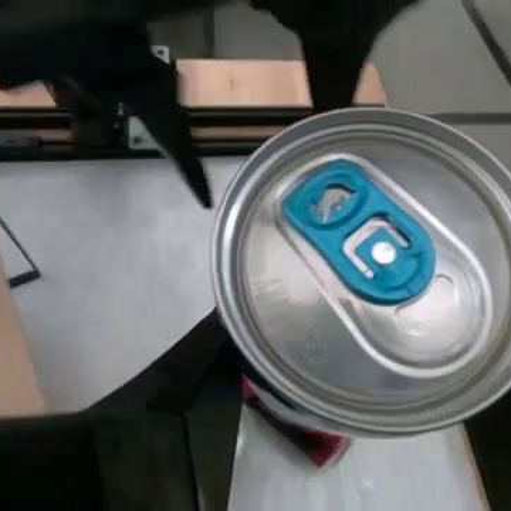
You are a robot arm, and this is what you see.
Prompt: Find the distance between the silver can at (382, 257) and the camera.
A) 69mm
B) 38mm
C) 125mm
D) 226mm
Response: A

Prompt: Determine the physical width of the silver can at (382, 257).
A) 9mm
B) 51mm
C) 29mm
D) 16mm
Response: B

